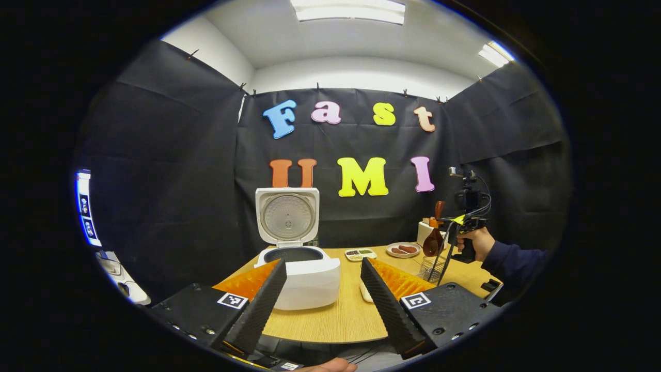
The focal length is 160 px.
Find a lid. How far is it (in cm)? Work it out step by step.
Position in the image: (285, 204)
Edge pixels: (256, 217), (318, 217)
Apparent size = 318 - 256 = 62 px
True size ≈ 21.8 cm
Depth = focal length · true size / apparent size = 160 · 21.8 / 62 = 56.3 cm
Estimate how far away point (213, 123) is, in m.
0.73
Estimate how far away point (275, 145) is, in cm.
102.8
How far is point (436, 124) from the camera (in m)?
1.01
